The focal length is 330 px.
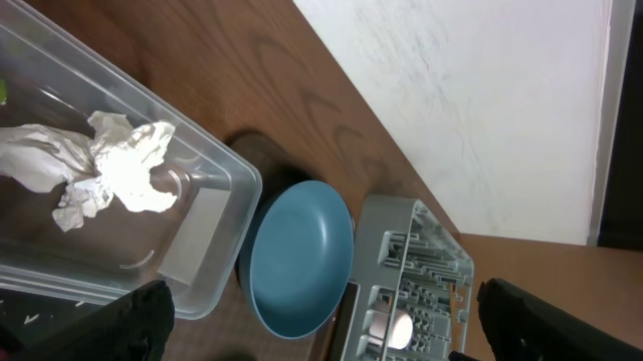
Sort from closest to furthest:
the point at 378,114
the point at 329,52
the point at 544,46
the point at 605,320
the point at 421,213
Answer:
the point at 544,46, the point at 329,52, the point at 421,213, the point at 378,114, the point at 605,320

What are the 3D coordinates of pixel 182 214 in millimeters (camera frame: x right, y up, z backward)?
(-146, -34, -337)

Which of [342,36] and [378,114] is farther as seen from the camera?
[378,114]

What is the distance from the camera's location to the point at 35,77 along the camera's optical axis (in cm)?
23.8

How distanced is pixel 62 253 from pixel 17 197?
54mm

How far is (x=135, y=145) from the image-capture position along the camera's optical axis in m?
0.230

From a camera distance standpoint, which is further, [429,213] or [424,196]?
[424,196]

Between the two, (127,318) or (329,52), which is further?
(329,52)

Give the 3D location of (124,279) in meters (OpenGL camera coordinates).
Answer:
(-0.183, -0.090, -0.296)

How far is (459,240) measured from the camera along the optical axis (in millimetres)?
1142

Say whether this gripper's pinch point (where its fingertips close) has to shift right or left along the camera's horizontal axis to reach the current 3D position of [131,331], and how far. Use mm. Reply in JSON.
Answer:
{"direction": "left", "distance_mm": 44}

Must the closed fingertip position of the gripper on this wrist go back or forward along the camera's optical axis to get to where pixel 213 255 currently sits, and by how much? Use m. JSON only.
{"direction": "forward", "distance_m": 0.185}

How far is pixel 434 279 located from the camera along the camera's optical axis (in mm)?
825

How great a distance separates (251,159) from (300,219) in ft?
0.407

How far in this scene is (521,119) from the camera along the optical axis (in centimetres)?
55.3

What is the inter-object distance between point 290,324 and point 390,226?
0.247 m

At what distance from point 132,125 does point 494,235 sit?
1119 mm

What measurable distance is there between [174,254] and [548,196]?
2.628 feet

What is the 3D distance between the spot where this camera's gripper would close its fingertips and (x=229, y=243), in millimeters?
203

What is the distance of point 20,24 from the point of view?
0.180 metres

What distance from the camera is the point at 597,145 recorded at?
0.560 meters

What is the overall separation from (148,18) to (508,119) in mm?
553

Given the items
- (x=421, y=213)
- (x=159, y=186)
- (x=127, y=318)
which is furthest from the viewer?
(x=421, y=213)

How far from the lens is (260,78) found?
42.2 centimetres

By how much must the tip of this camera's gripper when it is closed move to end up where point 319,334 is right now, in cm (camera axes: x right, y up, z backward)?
(-0.5, -21.1, -42.5)

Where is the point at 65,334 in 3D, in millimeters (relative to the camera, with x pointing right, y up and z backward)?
(-50, -30, -62)

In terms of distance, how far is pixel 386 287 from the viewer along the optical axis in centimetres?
53.3
